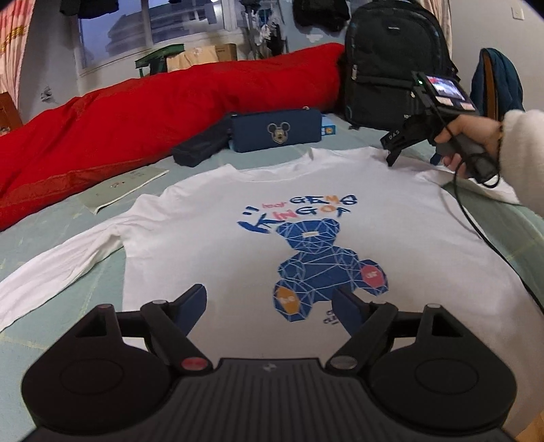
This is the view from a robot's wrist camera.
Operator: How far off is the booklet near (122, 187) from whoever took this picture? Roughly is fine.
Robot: roughly 46cm
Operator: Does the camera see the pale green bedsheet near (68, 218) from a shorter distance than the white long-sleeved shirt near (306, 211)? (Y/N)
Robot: N
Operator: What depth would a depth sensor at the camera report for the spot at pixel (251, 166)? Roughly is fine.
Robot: roughly 46cm
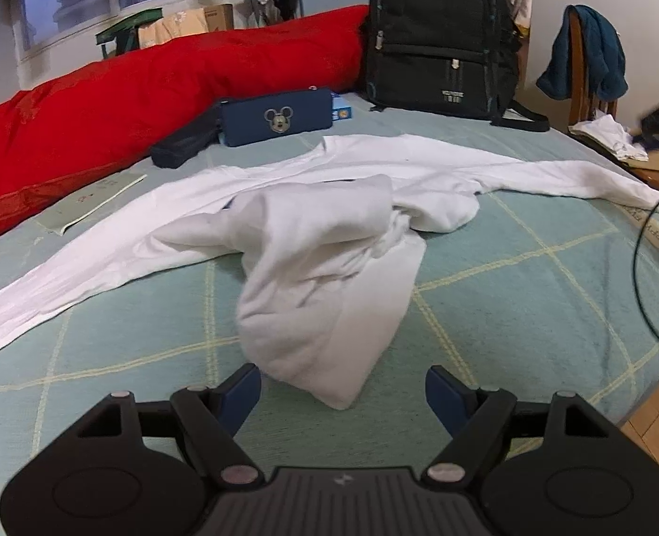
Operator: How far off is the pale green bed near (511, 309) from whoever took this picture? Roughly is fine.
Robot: roughly 25cm
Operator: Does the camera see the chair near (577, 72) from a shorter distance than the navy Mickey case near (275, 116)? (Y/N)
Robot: N
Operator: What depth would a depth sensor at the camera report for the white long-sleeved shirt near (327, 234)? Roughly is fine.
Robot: roughly 20cm
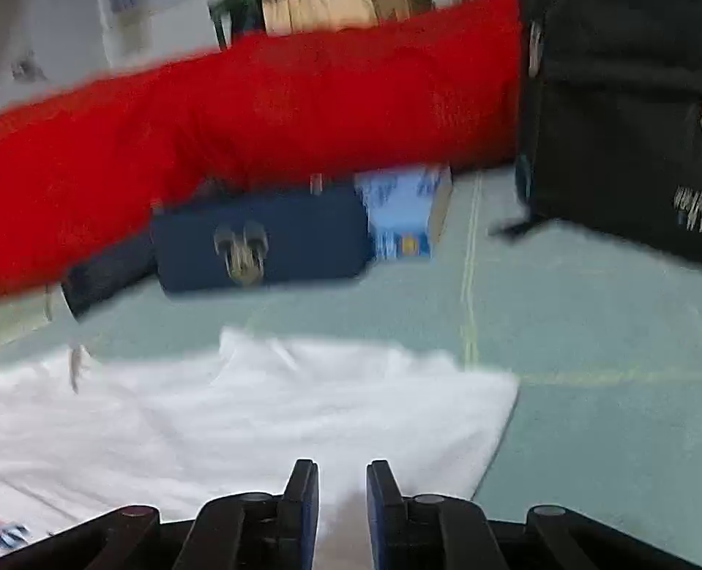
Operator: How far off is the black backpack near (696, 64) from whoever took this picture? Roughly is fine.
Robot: roughly 32cm
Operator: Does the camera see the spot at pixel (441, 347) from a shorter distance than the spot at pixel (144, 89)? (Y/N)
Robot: Y
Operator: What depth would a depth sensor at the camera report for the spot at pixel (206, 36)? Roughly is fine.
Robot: roughly 224cm
